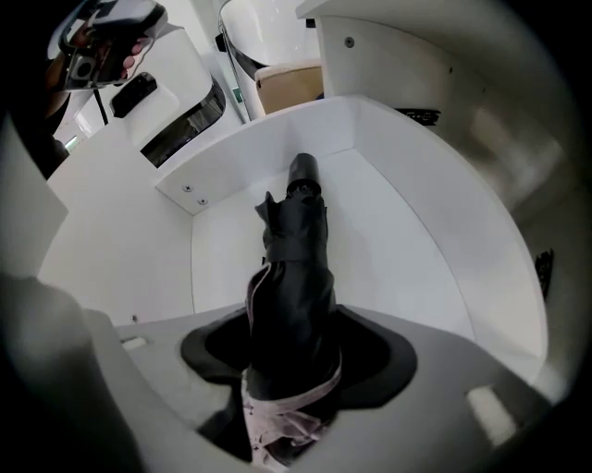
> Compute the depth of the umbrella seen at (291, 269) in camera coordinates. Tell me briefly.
In camera coordinates, the umbrella seen at (291, 269) has a depth of 3.8 inches.
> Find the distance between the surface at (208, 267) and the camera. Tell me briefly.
The range from the camera to the surface at (208, 267) is 6.4 inches.
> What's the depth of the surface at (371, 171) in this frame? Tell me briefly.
The camera sees the surface at (371, 171) at a depth of 6.5 inches.
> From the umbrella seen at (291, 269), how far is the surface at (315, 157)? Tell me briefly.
The distance from the umbrella seen at (291, 269) to the surface at (315, 157) is 6.4 inches.
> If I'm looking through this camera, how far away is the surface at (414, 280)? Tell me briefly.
The camera is separated from the surface at (414, 280) by 4.6 inches.
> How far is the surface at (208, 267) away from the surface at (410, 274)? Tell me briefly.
The straight-line distance between the surface at (208, 267) and the surface at (410, 274) is 9.4 inches.
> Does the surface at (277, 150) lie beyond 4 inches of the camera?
yes
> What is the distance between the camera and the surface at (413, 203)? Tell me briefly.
The surface at (413, 203) appears at a camera distance of 5.1 inches.
